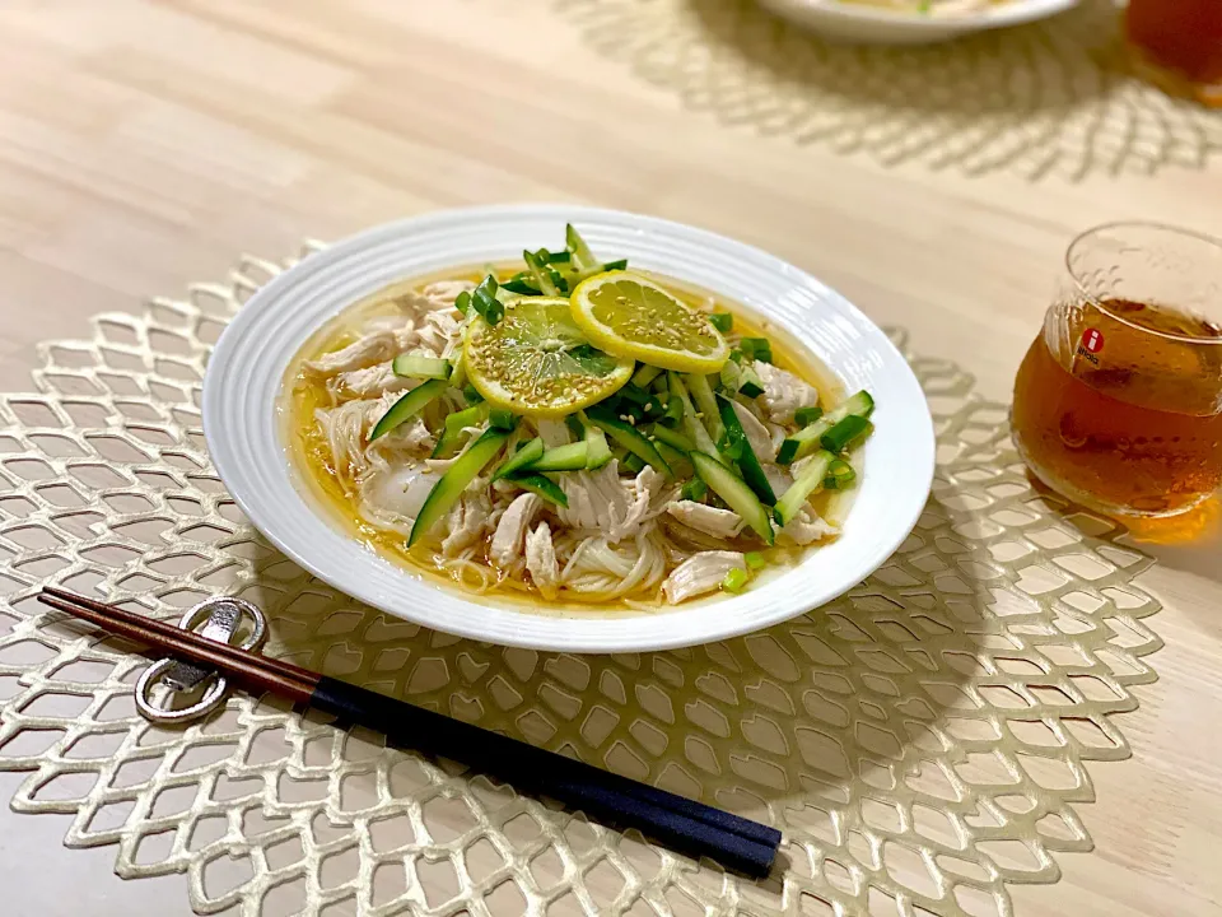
| Euclidean the silver chopstick rest seen at <191, 676>–the lemon slice seen at <540, 361> | 15cm |
| the lemon slice seen at <540, 361> distance from viewpoint | 52cm |
| the julienned cucumber seen at <456, 482> depth estimate | 51cm |
| nearest pick (the silver chopstick rest, the point at <395, 256>) | The silver chopstick rest |
| the chopsticks camera range | 45cm |
| deeper object, the point at <43, 678> vs the point at <284, 338> | The point at <284, 338> |
| the point at <1012, 639> camera distance | 51cm |
| Euclidean distance the julienned cucumber seen at <456, 482> to the chopsticks seen at <461, 744> | 9cm |
